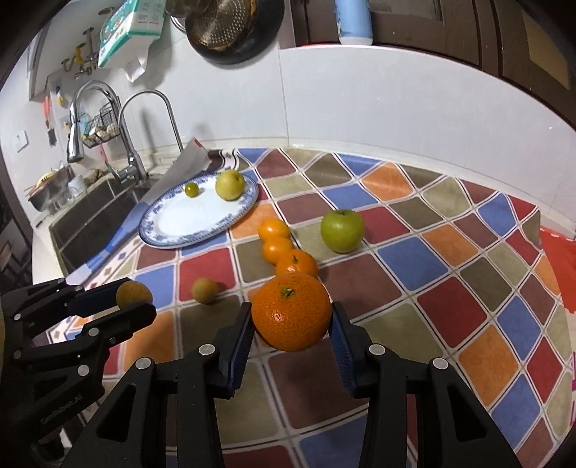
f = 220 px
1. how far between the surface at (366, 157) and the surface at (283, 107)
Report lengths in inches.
7.3 in.
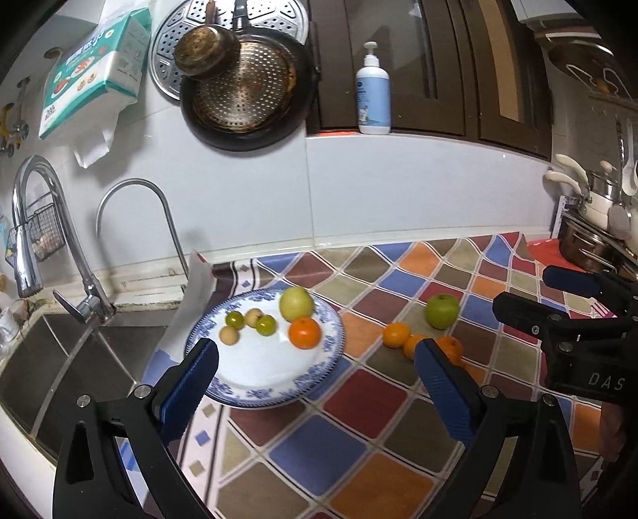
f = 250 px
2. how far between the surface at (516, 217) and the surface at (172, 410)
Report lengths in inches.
28.2 in.
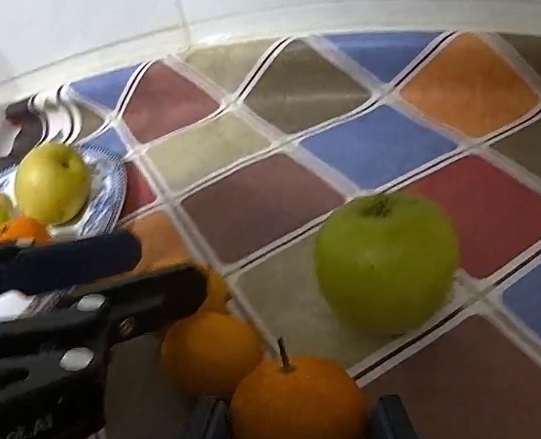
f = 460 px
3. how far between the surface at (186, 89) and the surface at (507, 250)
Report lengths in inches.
9.8 in.
